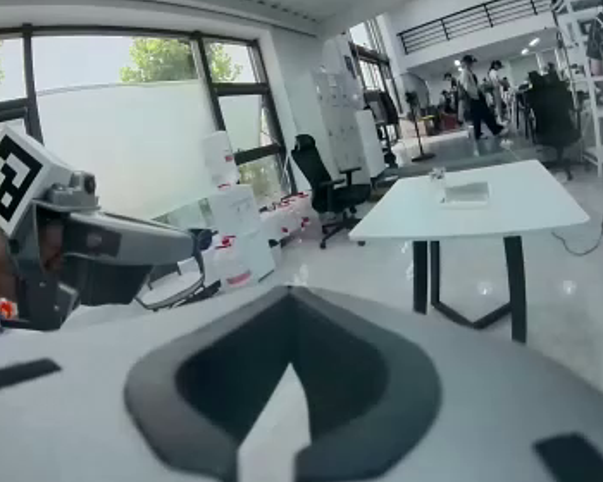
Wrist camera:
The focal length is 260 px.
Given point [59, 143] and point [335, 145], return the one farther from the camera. Measured from the camera, the farther of point [59, 143] and point [335, 145] is point [335, 145].
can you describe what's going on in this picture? it's a bright indoor workspace with big windows on the left, white boxes or bags piled by the wall, and a white table with dark legs on the right. a few people are standing or walking around in the background near a raised area with a railing. part of a grey gripper and a device with a black and white square marker show up close to the camera.
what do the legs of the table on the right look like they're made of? they look like they're made of black metal.
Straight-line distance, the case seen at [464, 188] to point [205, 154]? The distance separating the case seen at [464, 188] and point [205, 154] is roughly 1.85 m.
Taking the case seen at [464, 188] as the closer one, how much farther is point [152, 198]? The additional distance from the camera to point [152, 198], beyond the case seen at [464, 188], is 1.38 m.
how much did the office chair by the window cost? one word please unknown
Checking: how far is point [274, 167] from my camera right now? The camera's distance to point [274, 167] comes out to 3.39 m.
